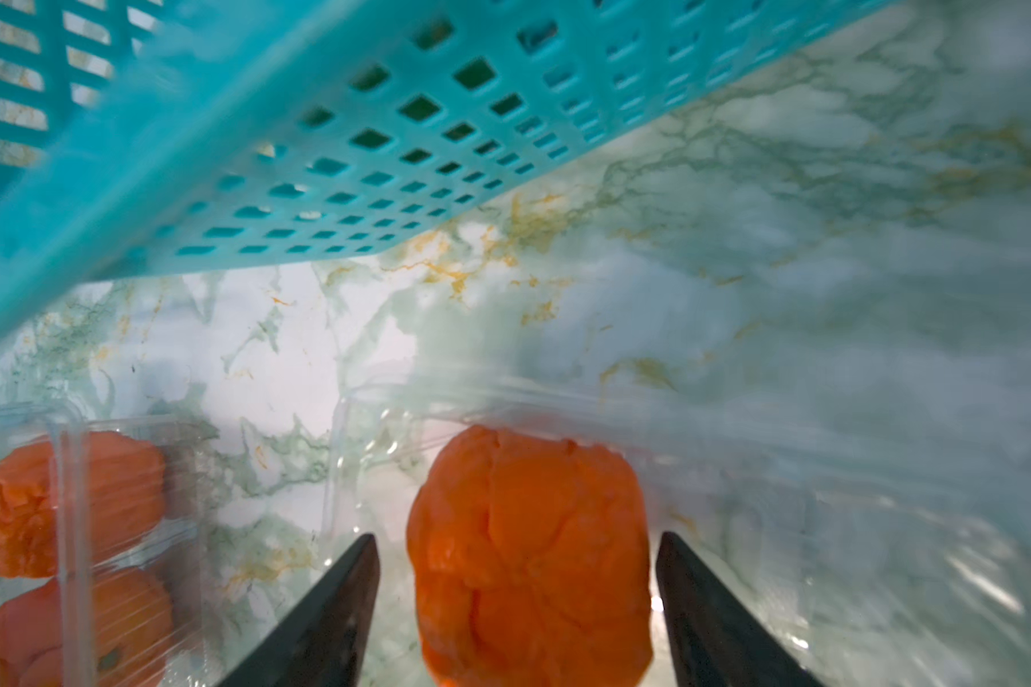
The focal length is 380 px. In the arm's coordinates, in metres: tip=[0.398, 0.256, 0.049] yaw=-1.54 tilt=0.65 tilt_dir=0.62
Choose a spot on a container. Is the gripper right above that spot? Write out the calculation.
Container: pixel (865, 540)
Spot straight below the gripper: (507, 555)
Error right in the image: about 0.083 m
Error up in the image: about 0.002 m
Image right, in the arm's axes = (cos(yaw), sin(yaw)) = (cos(-1.54), sin(-1.54)) = (0.031, -1.000)
Image up, in the arm's axes = (-sin(yaw), cos(yaw)) = (1.000, 0.031)
Move = error right * image right + error up * image up = 0.083 * (0.031, -1.000) + 0.002 * (1.000, 0.031) = (0.005, -0.083) m
New position = tip + move = (0.398, 0.256) + (0.005, -0.083) = (0.403, 0.173) m
Length of the move = sqrt(0.005^2 + (-0.083)^2) = 0.083 m
Lined up (within 0.02 m)? 0.083 >= 0.02, so no
